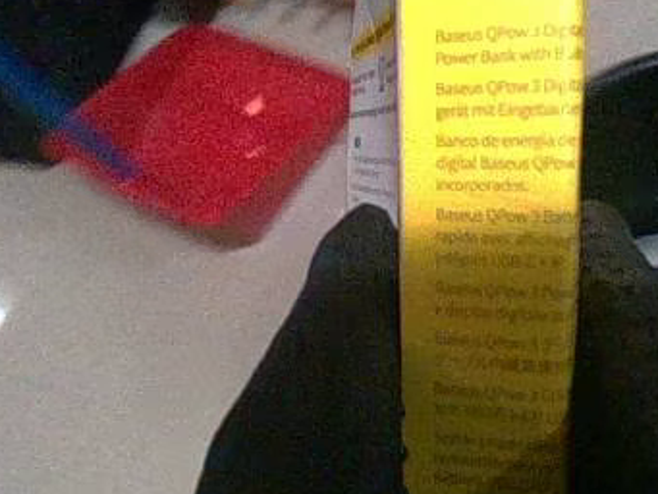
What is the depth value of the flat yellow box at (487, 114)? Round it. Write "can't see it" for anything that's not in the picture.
0.07 m.
